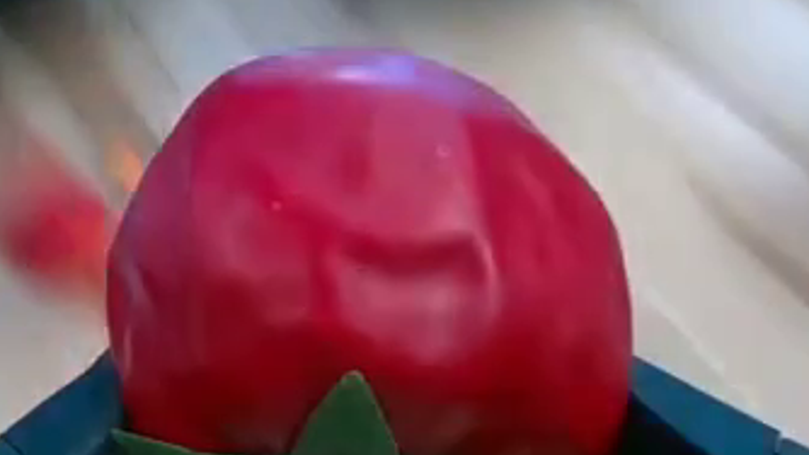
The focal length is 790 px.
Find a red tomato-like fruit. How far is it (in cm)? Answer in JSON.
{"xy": [371, 235], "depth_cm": 7.0}
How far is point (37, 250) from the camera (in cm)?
43.8
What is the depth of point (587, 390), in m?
0.08
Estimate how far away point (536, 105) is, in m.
0.40
